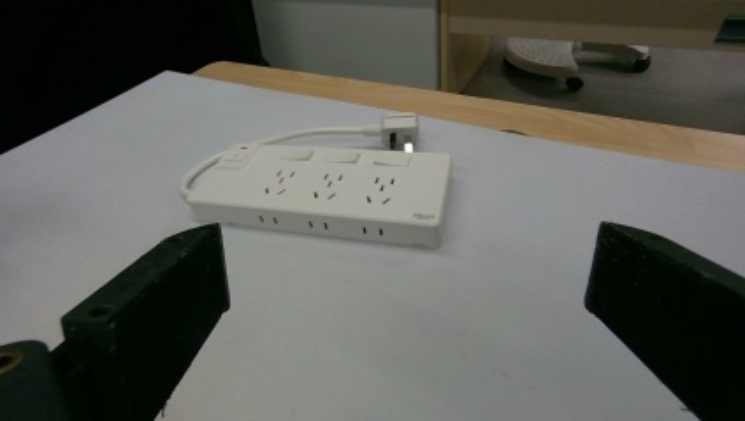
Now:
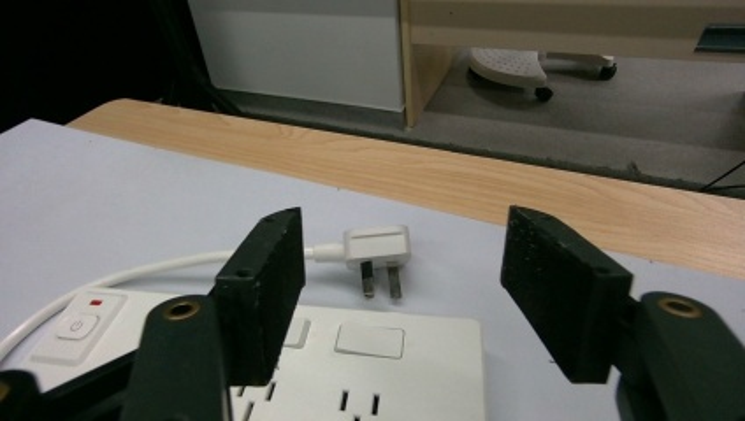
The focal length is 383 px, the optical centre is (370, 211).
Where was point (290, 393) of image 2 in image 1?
[350, 178]
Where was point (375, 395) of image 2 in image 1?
[392, 178]
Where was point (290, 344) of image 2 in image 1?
[350, 161]
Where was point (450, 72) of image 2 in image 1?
[486, 63]
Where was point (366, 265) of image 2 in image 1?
[392, 136]
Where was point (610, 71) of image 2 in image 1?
[644, 63]
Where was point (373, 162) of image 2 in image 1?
[403, 100]
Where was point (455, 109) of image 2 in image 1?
[488, 96]
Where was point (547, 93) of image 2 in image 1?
[577, 83]
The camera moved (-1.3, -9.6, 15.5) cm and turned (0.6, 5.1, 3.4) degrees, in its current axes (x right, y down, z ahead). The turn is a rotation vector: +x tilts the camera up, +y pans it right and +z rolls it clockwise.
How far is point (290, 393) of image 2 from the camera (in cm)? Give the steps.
Match in image 1: (350, 178)
Lens distortion: small
Corrected for the turn = (350, 178) rotated by (-0.6, -5.1, -3.4) degrees = (314, 184)
Disparity in y = 184 - 393 = -209 px
Pixels from centre = 184 - 211 = -27 px
Depth = (focal length * move down - pixels from centre * move ahead) / disparity = (383 * (-9.6) - (-27) * 15.5) / (-209) = (-3676.8 - (-418.5)) / (-209) = -3258.3 / (-209) = 15.6 cm
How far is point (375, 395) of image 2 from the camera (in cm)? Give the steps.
Match in image 1: (392, 178)
Lens distortion: small
Corrected for the turn = (392, 178) rotated by (-0.6, -5.1, -3.4) degrees = (356, 182)
Disparity in y = 182 - 395 = -213 px
Pixels from centre = 182 - 211 = -29 px
Depth = (focal length * move down - pixels from centre * move ahead) / disparity = (383 * (-9.6) - (-29) * 15.5) / (-213) = (-3676.8 - (-449.5)) / (-213) = -3227.3 / (-213) = 15.2 cm
